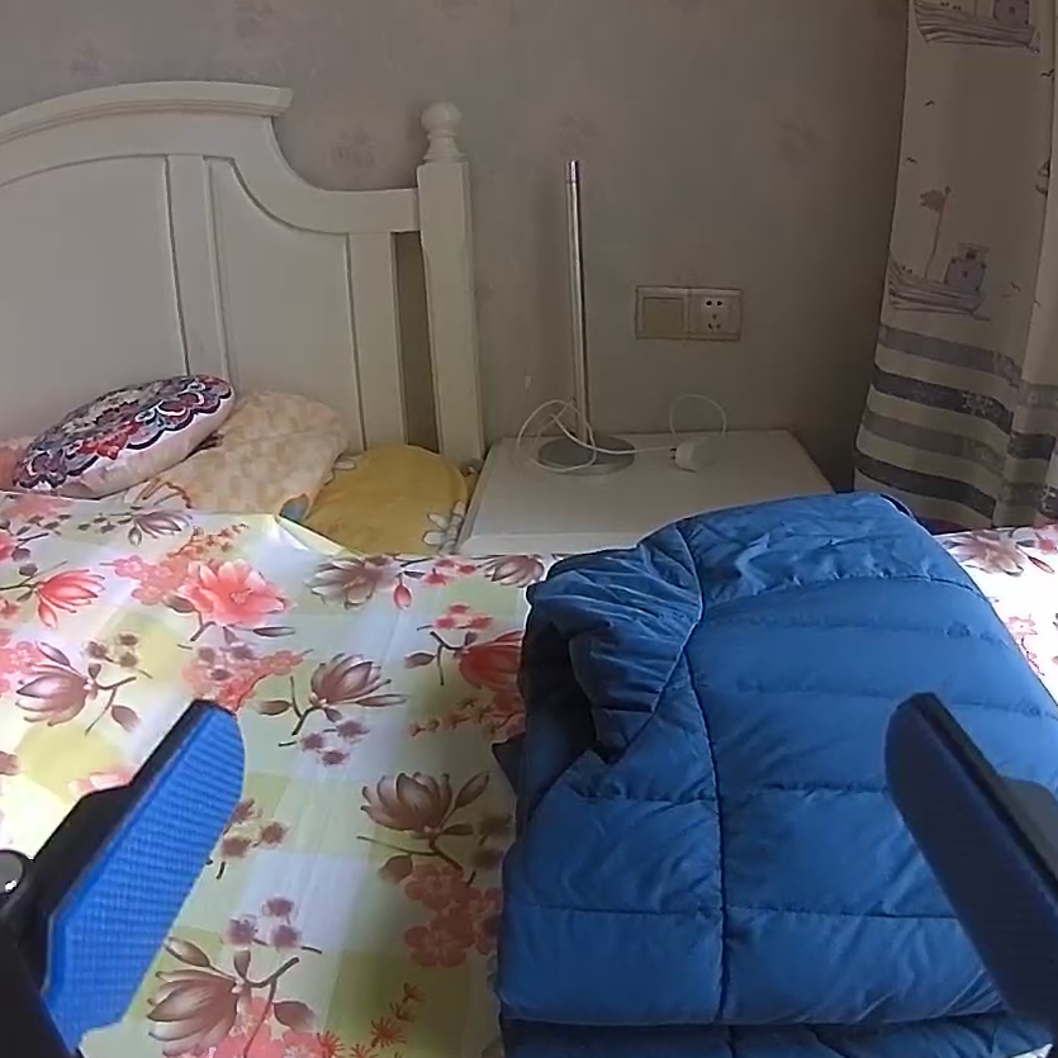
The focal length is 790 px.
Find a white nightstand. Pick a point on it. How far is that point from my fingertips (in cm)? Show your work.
Where the fingertips would meet: pixel (563, 692), depth ~ 13.1 cm
White nightstand: pixel (529, 508), depth ~ 105.5 cm
Forward = object depth - fingertip depth = 105.5 - 13.1 = 92.4 cm
Right of the fingertips ~ -4.8 cm
Down from the fingertips ~ -0.7 cm
Distance = sqrt(forward**2 + right**2 + down**2) = sqrt(92.4**2 + (-4.8)**2 + (-0.7)**2) = 92.5 cm
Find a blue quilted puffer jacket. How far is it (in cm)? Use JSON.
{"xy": [726, 915], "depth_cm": 21.3}
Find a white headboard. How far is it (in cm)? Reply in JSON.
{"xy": [99, 240], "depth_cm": 115.4}
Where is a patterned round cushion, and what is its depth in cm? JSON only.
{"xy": [121, 440], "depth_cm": 94.4}
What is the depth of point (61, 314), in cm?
120.2
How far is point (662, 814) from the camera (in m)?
0.246
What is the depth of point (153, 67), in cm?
107.8
